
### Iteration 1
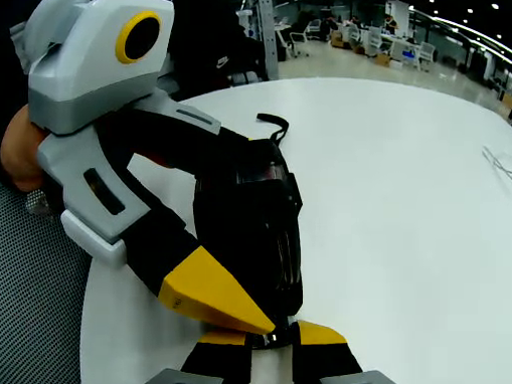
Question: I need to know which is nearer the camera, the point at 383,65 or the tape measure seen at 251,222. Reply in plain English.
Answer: In the depth comparison of the point at 383,65 and the tape measure seen at 251,222, the closer one is the tape measure seen at 251,222.


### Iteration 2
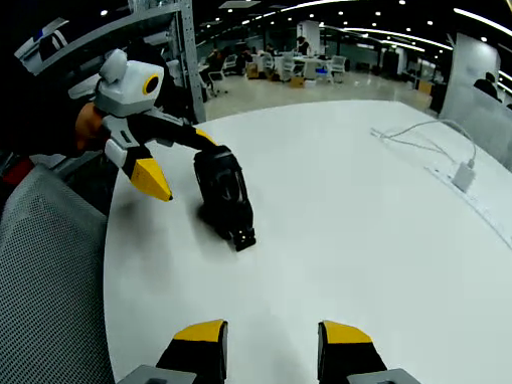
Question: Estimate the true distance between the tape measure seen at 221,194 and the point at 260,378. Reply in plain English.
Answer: The tape measure seen at 221,194 and the point at 260,378 are 17.6 centimeters apart.

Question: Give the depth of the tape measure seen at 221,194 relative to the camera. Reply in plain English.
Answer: The depth of the tape measure seen at 221,194 is 21.7 centimeters.

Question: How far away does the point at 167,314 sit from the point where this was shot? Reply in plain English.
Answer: From the viewpoint of this photo, the point at 167,314 is 16.7 centimeters away.

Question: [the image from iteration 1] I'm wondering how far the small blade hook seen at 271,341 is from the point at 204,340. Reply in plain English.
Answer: As the crow flies, the point at 204,340 to the small blade hook seen at 271,341 is 4.1 centimeters.


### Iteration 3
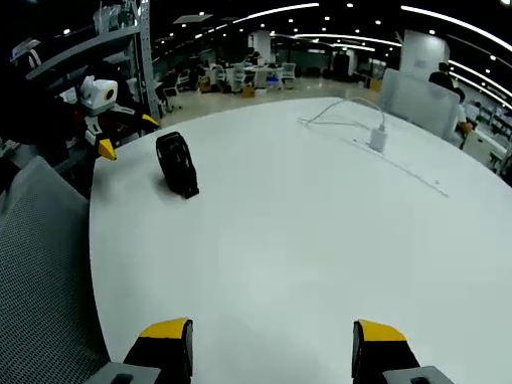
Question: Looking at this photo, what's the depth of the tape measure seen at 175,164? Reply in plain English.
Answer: By my estimate, the tape measure seen at 175,164 is 31.1 centimeters from the camera.

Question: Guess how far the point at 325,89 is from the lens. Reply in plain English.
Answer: Seen from the camera, the point at 325,89 lies at a depth of 440.6 centimeters.

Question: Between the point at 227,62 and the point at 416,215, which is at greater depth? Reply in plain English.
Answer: Between the point at 227,62 and the point at 416,215, the object deeper in the scene is the point at 227,62.

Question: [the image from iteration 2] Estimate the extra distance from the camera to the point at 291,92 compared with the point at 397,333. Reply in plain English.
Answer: Along the optical axis, the point at 291,92 is offset behind the point at 397,333 by 328.2 centimeters.

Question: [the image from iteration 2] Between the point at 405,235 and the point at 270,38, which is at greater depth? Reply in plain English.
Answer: Between the point at 405,235 and the point at 270,38, the object deeper in the scene is the point at 270,38.

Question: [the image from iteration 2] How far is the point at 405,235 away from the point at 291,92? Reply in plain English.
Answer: Measured point to point, the point at 405,235 and the point at 291,92 are 369.9 centimeters apart.

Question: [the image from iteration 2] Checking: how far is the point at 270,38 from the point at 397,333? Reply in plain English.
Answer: As the crow flies, the point at 270,38 to the point at 397,333 is 553.6 centimeters.

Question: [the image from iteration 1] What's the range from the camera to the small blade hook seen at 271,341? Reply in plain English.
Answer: The small blade hook seen at 271,341 lies at roughly 9.7 centimeters from the camera.

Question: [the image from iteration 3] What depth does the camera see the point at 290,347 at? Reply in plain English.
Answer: The camera's distance to the point at 290,347 comes out to 14.1 centimeters.

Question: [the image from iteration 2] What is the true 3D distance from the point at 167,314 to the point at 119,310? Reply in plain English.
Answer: The distance separating the point at 167,314 and the point at 119,310 is roughly 6.1 centimeters.

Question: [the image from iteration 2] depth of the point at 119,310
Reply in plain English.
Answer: The point at 119,310 has a depth from the camera of 16.7 centimeters.

